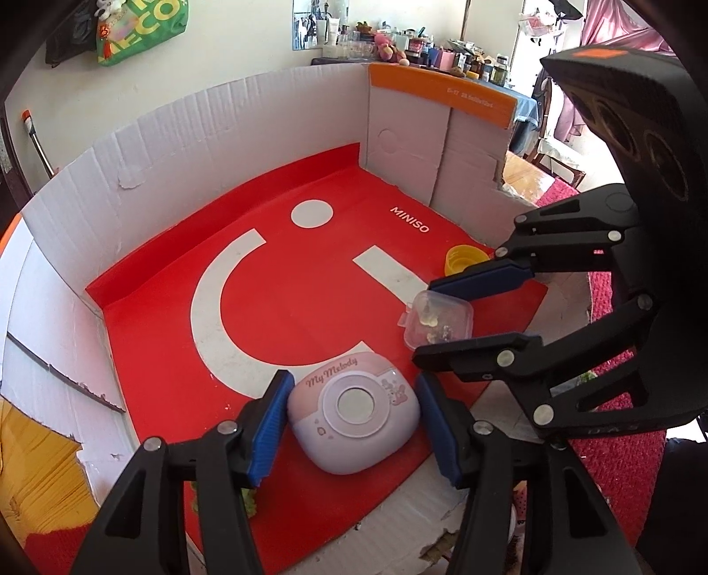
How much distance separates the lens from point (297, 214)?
19.8 cm

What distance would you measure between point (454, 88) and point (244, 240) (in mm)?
184

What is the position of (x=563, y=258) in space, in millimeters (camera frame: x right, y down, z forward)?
(102, -24, 103)

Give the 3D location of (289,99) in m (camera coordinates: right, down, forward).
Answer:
(-0.048, -0.150, 0.150)

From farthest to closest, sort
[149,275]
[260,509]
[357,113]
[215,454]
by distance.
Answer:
1. [357,113]
2. [149,275]
3. [260,509]
4. [215,454]

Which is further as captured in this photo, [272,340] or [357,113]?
[357,113]

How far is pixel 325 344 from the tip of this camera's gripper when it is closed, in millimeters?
24

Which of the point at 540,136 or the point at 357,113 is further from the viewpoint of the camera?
the point at 540,136

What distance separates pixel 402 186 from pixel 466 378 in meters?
0.179

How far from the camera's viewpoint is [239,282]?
0.528 feet

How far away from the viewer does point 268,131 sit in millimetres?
160

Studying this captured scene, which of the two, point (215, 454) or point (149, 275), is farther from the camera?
point (149, 275)

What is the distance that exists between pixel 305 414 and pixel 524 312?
0.463 ft

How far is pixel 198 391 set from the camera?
12.1 centimetres

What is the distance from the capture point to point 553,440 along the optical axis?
0.061 m

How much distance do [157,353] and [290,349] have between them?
8.6 cm

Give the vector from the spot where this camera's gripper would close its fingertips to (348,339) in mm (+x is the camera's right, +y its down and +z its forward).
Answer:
(-3, -18, 12)

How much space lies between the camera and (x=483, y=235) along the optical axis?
188 mm

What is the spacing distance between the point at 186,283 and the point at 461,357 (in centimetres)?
17.1

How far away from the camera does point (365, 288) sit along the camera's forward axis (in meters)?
0.162

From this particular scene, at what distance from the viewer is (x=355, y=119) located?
19.6 cm

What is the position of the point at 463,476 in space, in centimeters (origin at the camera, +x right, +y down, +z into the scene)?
(3.1, 4.9, 6.2)

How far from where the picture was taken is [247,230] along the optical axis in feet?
0.612

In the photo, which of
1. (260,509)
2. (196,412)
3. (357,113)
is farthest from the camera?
(357,113)

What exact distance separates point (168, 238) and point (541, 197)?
395mm

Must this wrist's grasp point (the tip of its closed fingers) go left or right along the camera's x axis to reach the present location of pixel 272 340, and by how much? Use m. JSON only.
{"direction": "left", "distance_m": 0.044}

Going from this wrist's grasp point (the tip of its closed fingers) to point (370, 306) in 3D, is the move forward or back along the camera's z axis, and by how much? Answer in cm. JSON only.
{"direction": "forward", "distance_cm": 2.5}
